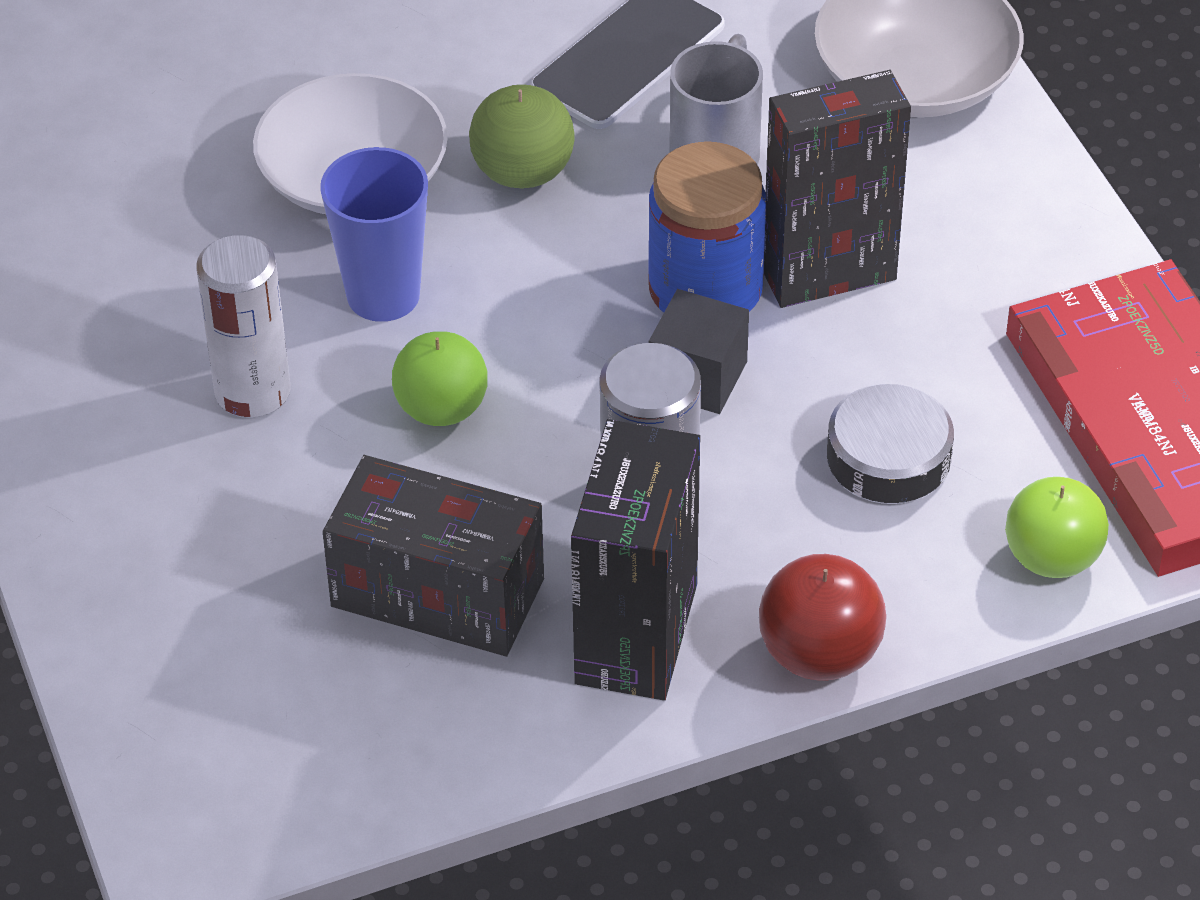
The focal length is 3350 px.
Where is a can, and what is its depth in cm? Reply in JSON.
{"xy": [890, 443], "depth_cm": 225.5}
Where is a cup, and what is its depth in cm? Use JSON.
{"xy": [377, 229], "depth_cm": 229.5}
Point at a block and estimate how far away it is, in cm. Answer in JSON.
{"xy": [707, 342], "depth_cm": 229.1}
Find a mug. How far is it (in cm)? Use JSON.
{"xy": [717, 96], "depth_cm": 248.6}
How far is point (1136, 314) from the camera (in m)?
2.336
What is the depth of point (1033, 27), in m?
3.540
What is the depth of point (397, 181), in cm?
235.1
